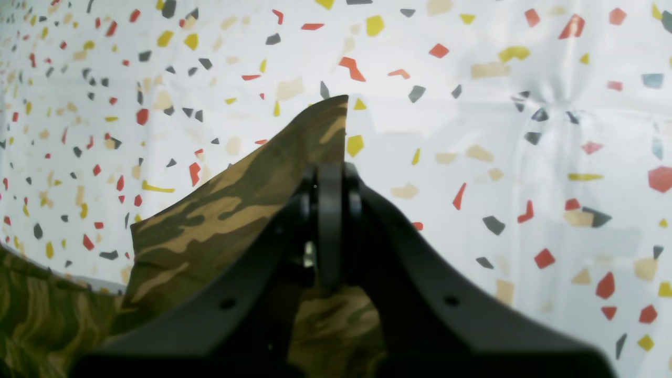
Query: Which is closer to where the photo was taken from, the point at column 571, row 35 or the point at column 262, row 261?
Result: point at column 262, row 261
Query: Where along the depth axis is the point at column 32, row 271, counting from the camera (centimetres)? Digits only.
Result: 23.0
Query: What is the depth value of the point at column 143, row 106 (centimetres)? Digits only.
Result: 21.6
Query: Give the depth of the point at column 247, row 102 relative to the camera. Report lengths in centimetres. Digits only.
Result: 19.7
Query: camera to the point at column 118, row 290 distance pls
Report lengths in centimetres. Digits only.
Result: 21.4
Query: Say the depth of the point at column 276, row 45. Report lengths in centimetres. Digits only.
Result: 19.4
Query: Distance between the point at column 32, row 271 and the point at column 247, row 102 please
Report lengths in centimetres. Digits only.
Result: 22.8
